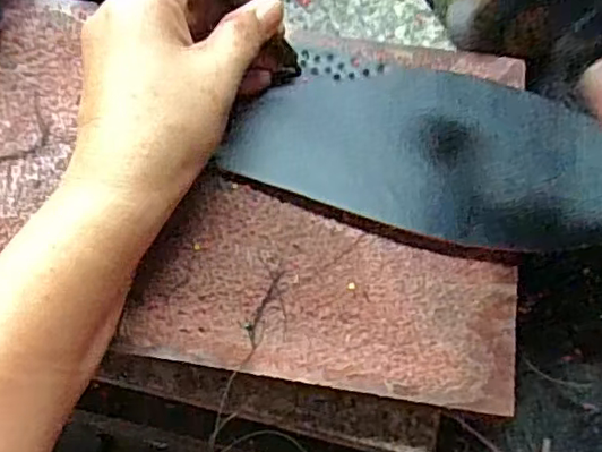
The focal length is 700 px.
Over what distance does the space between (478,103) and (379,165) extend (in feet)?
0.202

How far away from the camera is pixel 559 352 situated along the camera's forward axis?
35.4cm

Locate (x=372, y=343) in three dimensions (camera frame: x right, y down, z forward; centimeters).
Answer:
(3.0, 5.0, 30.3)

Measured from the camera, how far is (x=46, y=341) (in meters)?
0.241

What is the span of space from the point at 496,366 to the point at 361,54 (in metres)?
0.165

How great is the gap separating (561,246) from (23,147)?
0.248 metres

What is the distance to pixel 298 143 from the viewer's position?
33.7 centimetres

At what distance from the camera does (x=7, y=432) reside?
23.0 centimetres

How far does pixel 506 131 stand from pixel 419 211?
0.062m

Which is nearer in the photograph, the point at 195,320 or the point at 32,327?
the point at 32,327

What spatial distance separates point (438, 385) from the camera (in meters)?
0.298

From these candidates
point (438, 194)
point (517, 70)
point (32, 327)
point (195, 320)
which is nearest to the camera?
point (32, 327)

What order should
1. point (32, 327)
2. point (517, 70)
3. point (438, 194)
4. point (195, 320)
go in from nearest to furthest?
point (32, 327) < point (195, 320) < point (438, 194) < point (517, 70)

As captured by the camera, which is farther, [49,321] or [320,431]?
[320,431]

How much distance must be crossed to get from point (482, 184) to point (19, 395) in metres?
0.223

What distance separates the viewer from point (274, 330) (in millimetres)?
300

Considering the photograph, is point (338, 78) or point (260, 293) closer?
point (260, 293)

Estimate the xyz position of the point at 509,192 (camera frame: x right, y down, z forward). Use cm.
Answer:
(9.3, -1.5, 33.6)

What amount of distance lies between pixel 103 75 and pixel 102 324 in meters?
0.098

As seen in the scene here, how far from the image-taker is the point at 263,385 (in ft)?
1.019

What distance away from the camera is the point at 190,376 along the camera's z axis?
306 millimetres

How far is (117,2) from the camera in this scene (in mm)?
275

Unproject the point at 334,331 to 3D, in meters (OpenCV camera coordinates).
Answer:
(0.014, 0.045, 0.304)
